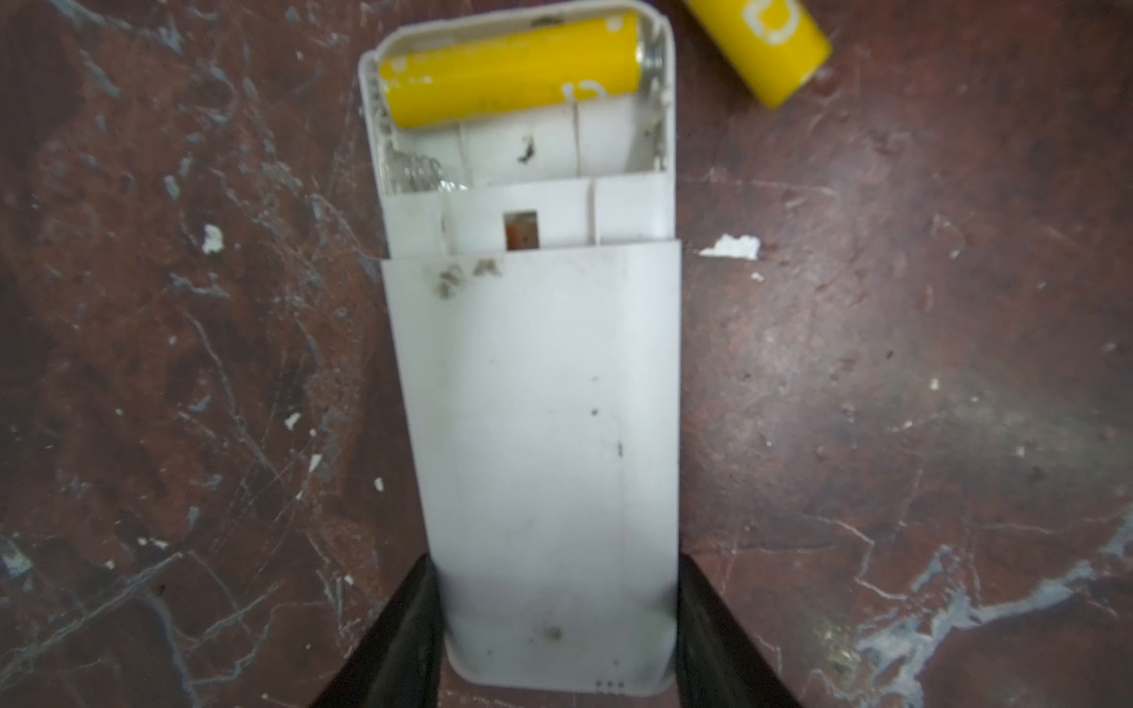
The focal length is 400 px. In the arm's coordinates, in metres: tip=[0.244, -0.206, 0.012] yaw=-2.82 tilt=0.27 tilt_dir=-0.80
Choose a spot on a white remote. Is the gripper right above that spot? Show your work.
White remote: at (533, 399)
Spot straight below the gripper: (561, 582)
Gap right in the picture ≈ -0.003 m
Gap up in the picture ≈ 0.047 m
Picture right, in the arm's axes = (cos(yaw), sin(yaw)) = (cos(-2.82), sin(-2.82)) = (-0.949, -0.316)
Picture up, in the arm's axes = (-sin(yaw), cos(yaw)) = (0.316, -0.949)
Move = gap right × picture right + gap up × picture up = -0.003 × (-0.949, -0.316) + 0.047 × (0.316, -0.949) = (0.018, -0.044) m
Goal = tip + move = (0.244, -0.206) + (0.018, -0.044) = (0.262, -0.250) m
Length of the move = √(0.018² + (-0.044)²) = 0.048 m
Lined up (within 0.02 m)? 0.048 ≥ 0.02, so no
